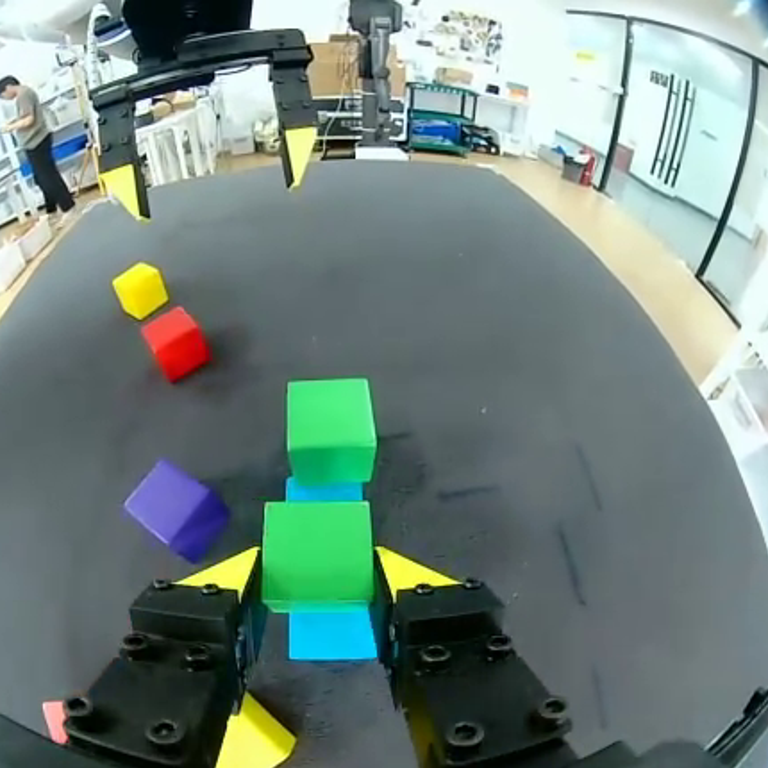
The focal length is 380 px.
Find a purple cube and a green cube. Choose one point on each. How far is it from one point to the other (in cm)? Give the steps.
Purple cube: at (174, 508), depth ≈ 14.2 cm
Green cube: at (329, 411), depth ≈ 13.2 cm
Offset in the image plane ≈ 7.4 cm
Depth offset = 14.2 − 13.2 = 1.0 cm
Distance = √(offset in the image plane² + depth offset²) = √(7.4² + 1.0²) = 7.5 cm
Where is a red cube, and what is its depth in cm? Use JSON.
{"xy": [174, 338], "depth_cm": 20.4}
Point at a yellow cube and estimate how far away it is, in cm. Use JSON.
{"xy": [138, 286], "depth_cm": 24.8}
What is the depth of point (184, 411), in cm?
20.9
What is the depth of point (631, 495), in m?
0.164
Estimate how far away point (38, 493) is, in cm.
17.4
